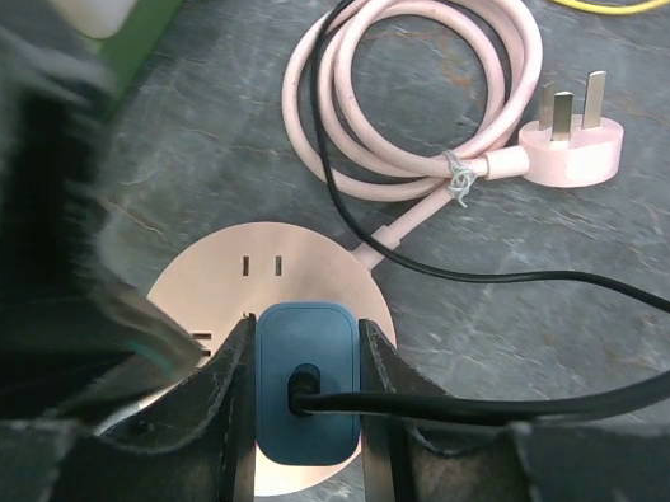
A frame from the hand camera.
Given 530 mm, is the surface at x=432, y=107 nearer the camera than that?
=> yep
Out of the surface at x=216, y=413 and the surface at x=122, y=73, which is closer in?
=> the surface at x=216, y=413
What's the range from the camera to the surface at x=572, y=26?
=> 225 mm
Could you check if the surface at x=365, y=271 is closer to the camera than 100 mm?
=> nope
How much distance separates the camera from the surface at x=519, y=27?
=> 212 mm
